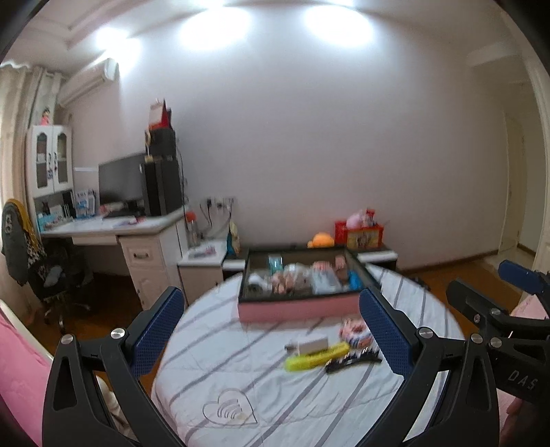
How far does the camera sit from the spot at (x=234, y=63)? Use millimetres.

Approx. 1241 millimetres.

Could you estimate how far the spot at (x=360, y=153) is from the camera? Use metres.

Approx. 1.425 metres.

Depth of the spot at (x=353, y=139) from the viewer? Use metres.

Approx. 1.398 metres.

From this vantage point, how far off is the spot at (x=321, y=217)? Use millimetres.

Approx. 1551 millimetres.

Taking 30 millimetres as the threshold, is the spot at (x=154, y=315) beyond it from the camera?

Yes.

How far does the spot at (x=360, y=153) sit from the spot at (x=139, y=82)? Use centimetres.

Approx. 194.1 centimetres.

